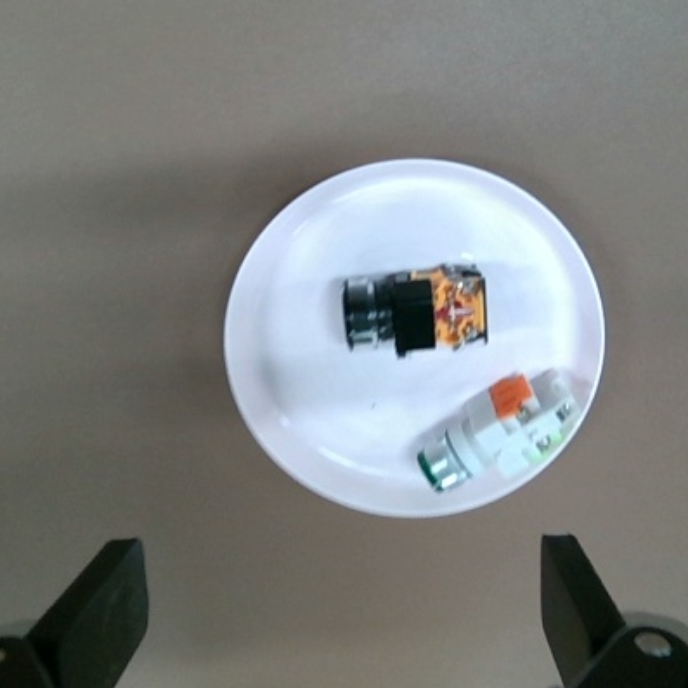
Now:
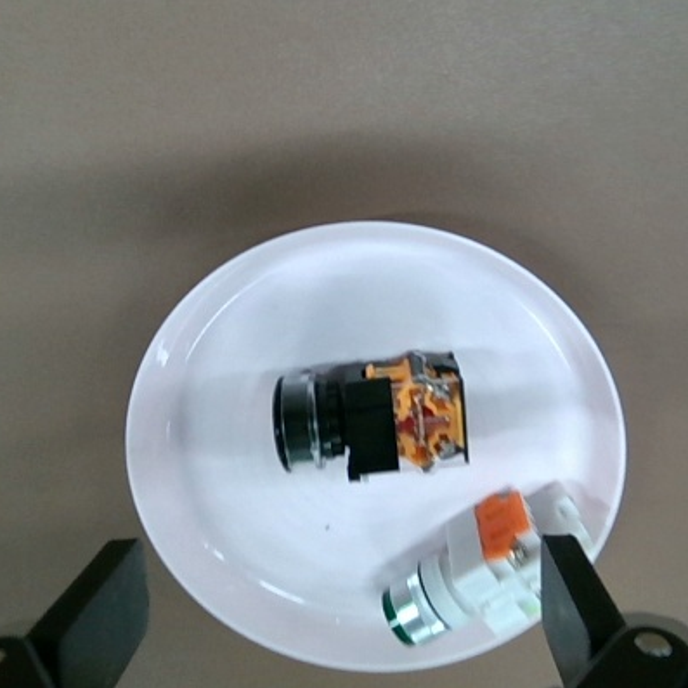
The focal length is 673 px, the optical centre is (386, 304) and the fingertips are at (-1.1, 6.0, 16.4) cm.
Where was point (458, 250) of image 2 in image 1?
[482, 184]
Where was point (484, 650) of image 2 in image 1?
[495, 497]
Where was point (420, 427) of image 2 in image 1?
[451, 317]
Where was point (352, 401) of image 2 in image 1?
[401, 295]
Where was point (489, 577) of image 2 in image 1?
[501, 431]
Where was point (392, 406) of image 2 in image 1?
[431, 298]
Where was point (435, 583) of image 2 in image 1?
[459, 441]
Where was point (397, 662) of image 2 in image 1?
[430, 508]
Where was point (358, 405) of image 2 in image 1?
[405, 297]
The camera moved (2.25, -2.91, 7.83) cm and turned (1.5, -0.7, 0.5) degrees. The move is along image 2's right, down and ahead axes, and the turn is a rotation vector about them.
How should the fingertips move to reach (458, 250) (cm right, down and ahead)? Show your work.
Match in image 1: (482, 184)
Lens distortion: small
Without the rotation = (482, 184) rotated by (-1.5, 0.7, -0.5) degrees = (489, 201)
Shift in y = 201 - 250 = -49 px
Pixels from centre = 201 - 304 = -103 px
Depth = (focal length · move down - pixels from centre · move ahead) / shift = (673 · (-2.91) - (-103) · 7.83) / (-49) = (-1958.43 - (-806.49)) / (-49) = -1151.94 / (-49) = 23.5 cm
Right of the camera = (x - centre x) · depth / focal length = (458 - 386) · 23.5 / 673 = 2.5 cm
Down from the camera = (y - centre y) · depth / focal length = (250 - 304) · 23.5 / 673 = -1.9 cm
From the fingertips = (right, down, depth) - fingertips = (2.5, -1.9, 23.5) - (-1.1, 6.0, 16.4) = (3.6, -7.9, 7.1) cm
Between the fingers? no
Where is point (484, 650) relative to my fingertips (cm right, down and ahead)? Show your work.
Match in image 1: (495, 497)
Lens distortion: small
Without the rotation = (495, 497) rotated by (-1.5, 0.7, -0.5) degrees = (506, 516)
Shift in y = 516 - 650 = -134 px
Pixels from centre = 516 - 304 = 212 px
Depth = (focal length · move down - pixels from centre · move ahead) / shift = (673 · (-2.91) - 212 · 7.83) / (-134) = (-1958.43 - 1659.96) / (-134) = -3618.39 / (-134) = 27.0 cm
Right of the camera = (x - centre x) · depth / focal length = (484 - 386) · 27.0 / 673 = 3.9 cm
Down from the camera = (y - centre y) · depth / focal length = (650 - 304) · 27.0 / 673 = 13.9 cm
From the fingertips = (right, down, depth) - fingertips = (3.9, 13.9, 27.0) - (-1.1, 6.0, 16.4) = (5.0, 7.9, 10.6) cm
Between the fingers? no
